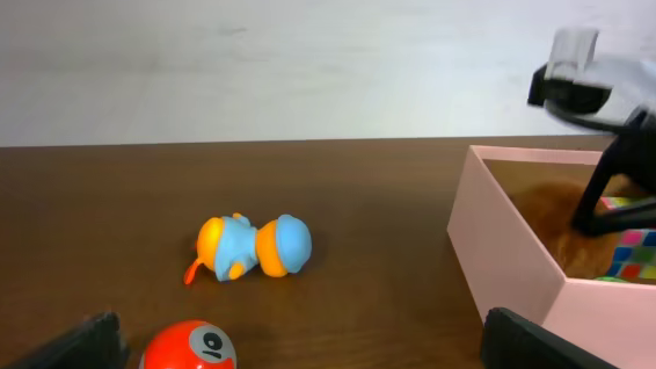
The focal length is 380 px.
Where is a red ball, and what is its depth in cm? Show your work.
Position in the image: (188, 359)
Edges: (140, 362), (235, 362)
Span in the image = 235 - 140 = 95 px
True span ~ 5.5 cm
Depth = focal length * true span / span in the image = 380 * 5.5 / 95 = 22.0 cm
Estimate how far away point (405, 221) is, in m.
0.435
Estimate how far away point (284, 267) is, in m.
0.336
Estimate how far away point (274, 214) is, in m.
0.442
